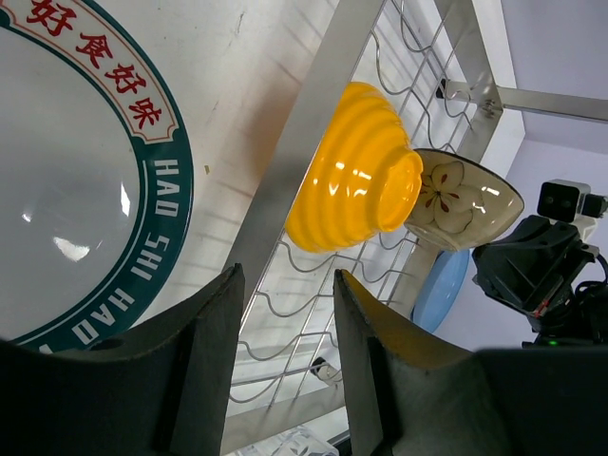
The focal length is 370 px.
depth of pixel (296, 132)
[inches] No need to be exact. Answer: 7 inches
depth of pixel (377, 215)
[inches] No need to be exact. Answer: 9 inches
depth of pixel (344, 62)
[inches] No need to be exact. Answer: 6 inches
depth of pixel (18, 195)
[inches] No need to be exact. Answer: 7 inches
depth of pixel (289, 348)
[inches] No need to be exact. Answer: 16 inches
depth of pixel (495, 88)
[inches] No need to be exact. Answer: 16 inches
